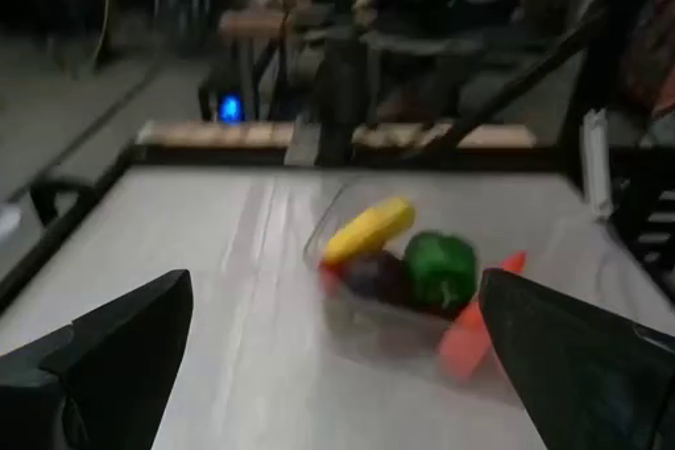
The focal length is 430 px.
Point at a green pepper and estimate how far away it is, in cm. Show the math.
Pixel: (439, 268)
Opposite edges: (432, 303), (448, 234)
Span in pixels = sqrt((448 - 432)^2 + (303 - 234)^2) = 71 px
Physical span ≈ 7.1 cm
Depth = focal length * physical span / span in pixels = 430 * 7.1 / 71 = 43.0 cm
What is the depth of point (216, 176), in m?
0.710
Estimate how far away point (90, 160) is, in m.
2.619
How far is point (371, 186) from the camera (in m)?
0.663
